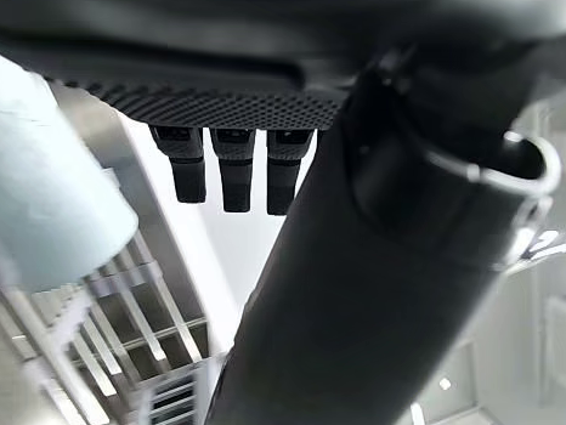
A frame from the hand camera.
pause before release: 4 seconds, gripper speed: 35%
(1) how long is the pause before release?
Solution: 4 seconds
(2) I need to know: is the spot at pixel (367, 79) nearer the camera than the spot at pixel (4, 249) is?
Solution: yep
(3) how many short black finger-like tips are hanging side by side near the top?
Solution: three
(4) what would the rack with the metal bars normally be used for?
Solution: it's normally used for holding things up or keeping them in place.
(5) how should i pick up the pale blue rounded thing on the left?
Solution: hold it gently around its sides so you don't squash or drop it.
